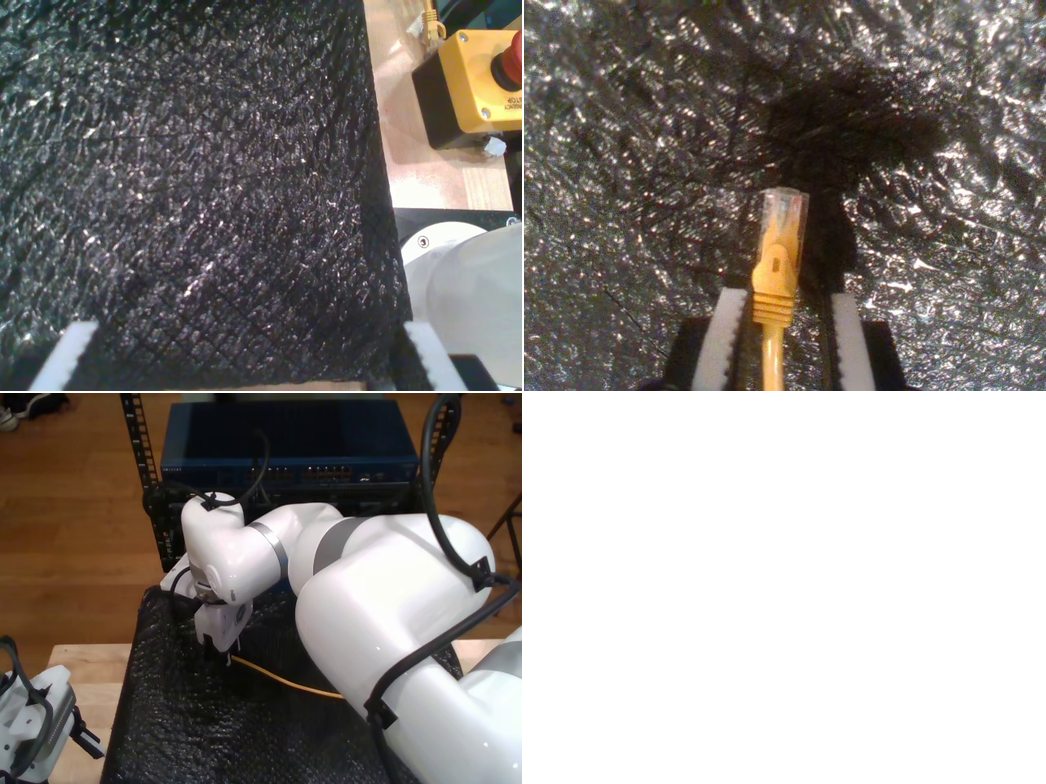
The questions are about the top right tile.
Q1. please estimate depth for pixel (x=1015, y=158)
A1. About 13.0 cm.

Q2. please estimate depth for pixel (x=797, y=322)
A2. About 15.1 cm.

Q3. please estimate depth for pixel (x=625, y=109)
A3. About 12.3 cm.

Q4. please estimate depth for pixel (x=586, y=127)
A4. About 12.4 cm.

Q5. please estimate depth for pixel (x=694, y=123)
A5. About 12.5 cm.

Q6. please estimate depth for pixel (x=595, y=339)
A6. About 14.8 cm.

